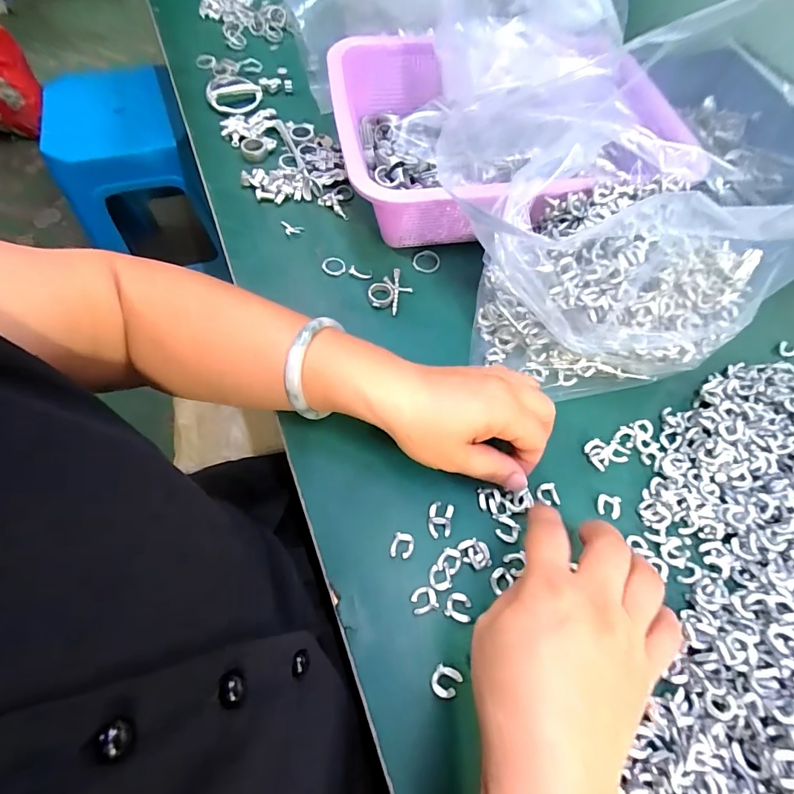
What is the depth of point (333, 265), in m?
0.37
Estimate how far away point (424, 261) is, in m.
0.38
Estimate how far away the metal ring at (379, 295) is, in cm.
35.3
